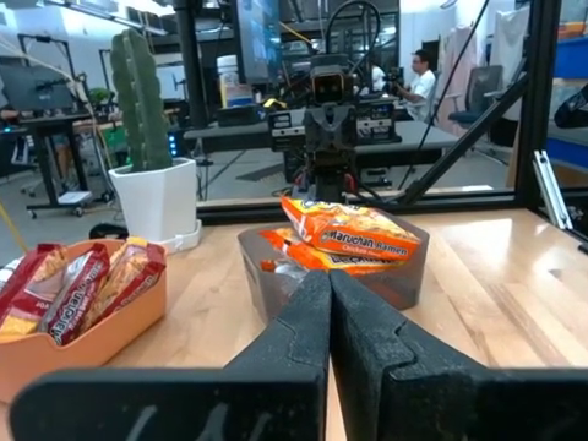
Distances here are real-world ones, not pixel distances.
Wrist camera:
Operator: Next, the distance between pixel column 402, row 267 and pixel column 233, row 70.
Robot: 101.7 centimetres
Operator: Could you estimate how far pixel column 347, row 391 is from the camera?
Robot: 8.3 centimetres
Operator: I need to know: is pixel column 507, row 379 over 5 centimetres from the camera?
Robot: no
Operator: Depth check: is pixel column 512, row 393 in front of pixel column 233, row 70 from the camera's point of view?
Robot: yes
